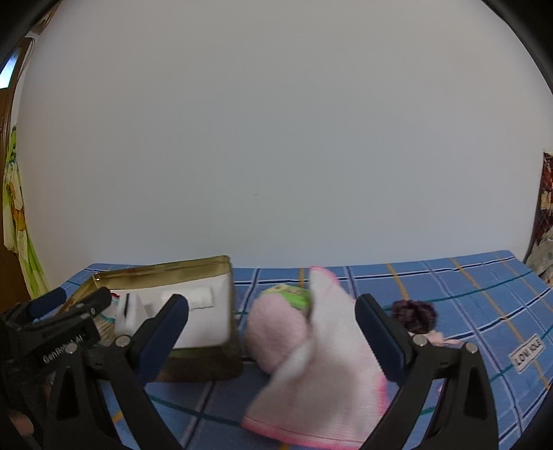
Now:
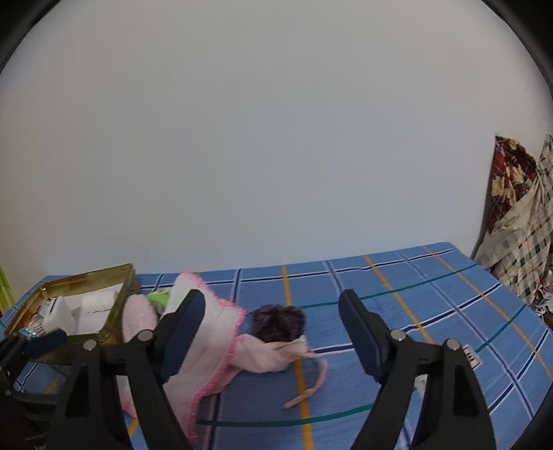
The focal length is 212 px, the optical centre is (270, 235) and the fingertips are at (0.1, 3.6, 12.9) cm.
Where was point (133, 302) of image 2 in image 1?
[270, 301]
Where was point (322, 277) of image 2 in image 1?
[425, 276]
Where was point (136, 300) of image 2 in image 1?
[274, 299]
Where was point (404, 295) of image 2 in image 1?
[489, 293]
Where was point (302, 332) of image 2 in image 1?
[435, 324]
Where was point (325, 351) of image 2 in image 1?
[457, 338]
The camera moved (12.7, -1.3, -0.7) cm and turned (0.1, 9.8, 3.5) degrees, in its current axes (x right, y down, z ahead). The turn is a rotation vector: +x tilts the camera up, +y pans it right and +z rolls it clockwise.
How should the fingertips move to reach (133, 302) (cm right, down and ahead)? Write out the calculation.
In image 1: (270, 301)
Lens distortion: too large to triangulate
Depth by eye: about 19.5 cm
Right of the camera: about -15.6 cm
Down from the camera: about 7.5 cm
Offset = (right, down, depth) - fingertips = (-15.6, 7.5, 19.5) - (0.1, 3.6, 12.9) = (-15.7, 3.9, 6.6) cm
Would closing now pinch that exact spot? no
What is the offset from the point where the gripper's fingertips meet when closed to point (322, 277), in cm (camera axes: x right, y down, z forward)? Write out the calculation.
In image 1: (425, 276)
Lens distortion: too large to triangulate
Depth by eye: about 32.2 cm
Right of the camera: about 8.1 cm
Down from the camera: about 6.5 cm
Offset = (right, down, depth) - fingertips = (8.1, 6.5, 32.2) - (0.1, 3.6, 12.9) = (8.0, 2.9, 19.3) cm
Would closing now pinch that exact spot? no
